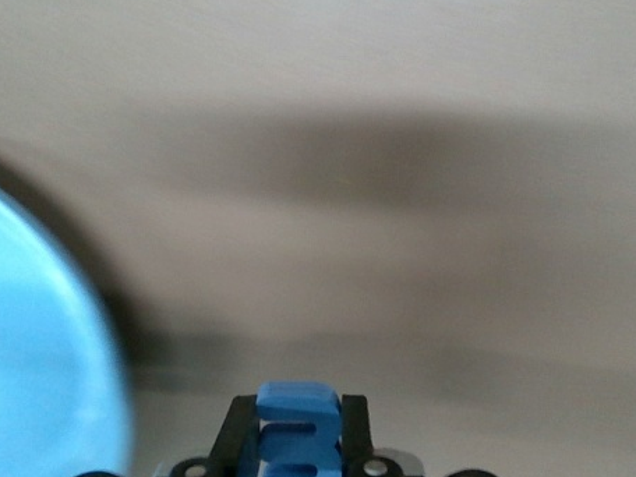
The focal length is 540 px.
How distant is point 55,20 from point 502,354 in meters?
0.197

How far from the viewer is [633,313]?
0.629 feet

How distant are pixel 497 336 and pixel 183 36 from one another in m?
0.153

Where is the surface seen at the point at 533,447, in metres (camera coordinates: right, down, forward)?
(0.086, 0.083, 0.215)

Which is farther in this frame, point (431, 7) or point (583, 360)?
point (583, 360)

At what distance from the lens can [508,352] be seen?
0.202 meters

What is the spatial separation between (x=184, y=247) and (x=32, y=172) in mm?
61

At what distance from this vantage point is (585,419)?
208mm

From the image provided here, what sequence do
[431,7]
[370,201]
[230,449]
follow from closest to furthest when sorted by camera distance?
[230,449] → [431,7] → [370,201]

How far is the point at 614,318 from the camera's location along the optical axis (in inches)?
7.60

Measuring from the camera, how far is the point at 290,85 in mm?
178

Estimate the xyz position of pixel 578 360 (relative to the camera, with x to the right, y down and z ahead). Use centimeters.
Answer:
(9.7, 4.6, 20.0)

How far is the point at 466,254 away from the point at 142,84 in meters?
0.126

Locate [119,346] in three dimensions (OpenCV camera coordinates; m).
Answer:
(-0.079, 0.043, 0.218)

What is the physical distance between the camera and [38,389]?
222mm

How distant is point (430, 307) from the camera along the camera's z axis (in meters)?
0.199

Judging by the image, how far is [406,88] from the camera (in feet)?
0.572

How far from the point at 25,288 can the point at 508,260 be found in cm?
17.9

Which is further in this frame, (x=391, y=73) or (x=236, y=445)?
(x=391, y=73)

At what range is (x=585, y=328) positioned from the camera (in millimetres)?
195

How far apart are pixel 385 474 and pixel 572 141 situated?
0.401ft

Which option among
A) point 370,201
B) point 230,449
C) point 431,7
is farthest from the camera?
point 370,201

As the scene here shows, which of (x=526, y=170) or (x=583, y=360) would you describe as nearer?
(x=526, y=170)
